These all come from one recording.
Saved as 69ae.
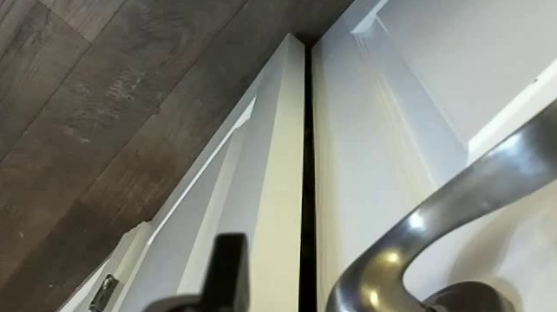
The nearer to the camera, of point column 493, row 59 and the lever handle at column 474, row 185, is the lever handle at column 474, row 185.
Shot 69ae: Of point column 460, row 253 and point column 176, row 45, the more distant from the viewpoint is point column 176, row 45.
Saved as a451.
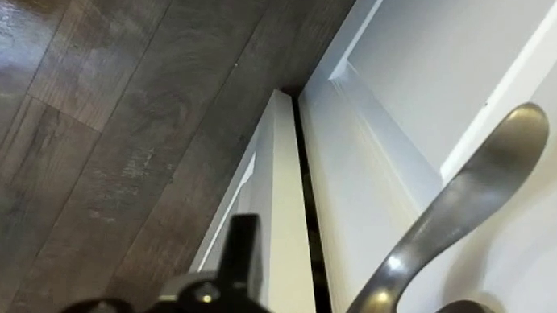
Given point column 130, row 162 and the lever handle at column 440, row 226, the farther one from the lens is point column 130, row 162.
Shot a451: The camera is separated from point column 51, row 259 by 124.1 centimeters.
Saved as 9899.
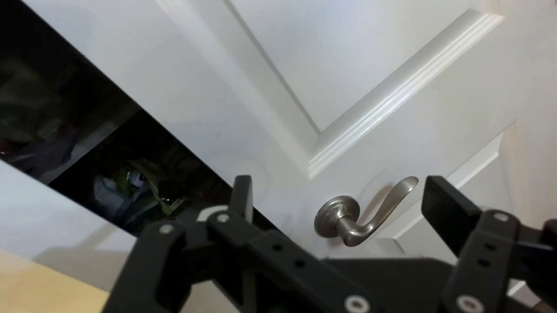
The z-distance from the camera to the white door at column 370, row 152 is 39.9 centimeters.
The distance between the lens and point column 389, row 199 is 39.4 centimeters.
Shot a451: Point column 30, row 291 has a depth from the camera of 126.1 centimeters.
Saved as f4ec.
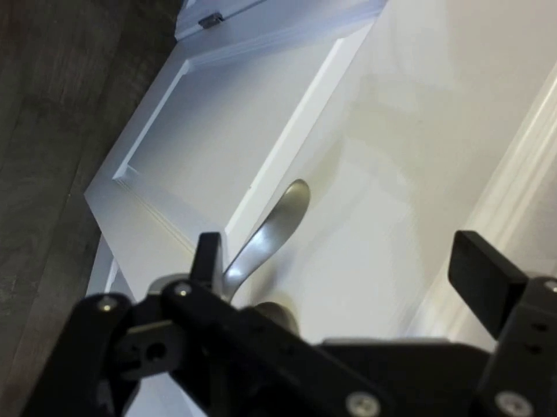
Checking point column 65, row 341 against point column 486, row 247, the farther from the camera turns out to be point column 486, row 247.
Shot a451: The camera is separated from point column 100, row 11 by 110.9 centimeters.
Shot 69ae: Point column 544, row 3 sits 40.4 centimeters from the camera.
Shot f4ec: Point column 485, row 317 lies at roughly 14.1 centimeters from the camera.
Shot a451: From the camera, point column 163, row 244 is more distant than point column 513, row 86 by 90.8 centimeters.
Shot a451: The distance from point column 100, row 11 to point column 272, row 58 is 32.2 centimeters.
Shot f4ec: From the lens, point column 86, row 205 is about 108.2 centimeters away.
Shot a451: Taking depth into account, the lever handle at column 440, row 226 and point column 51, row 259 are 117.2 centimeters apart.
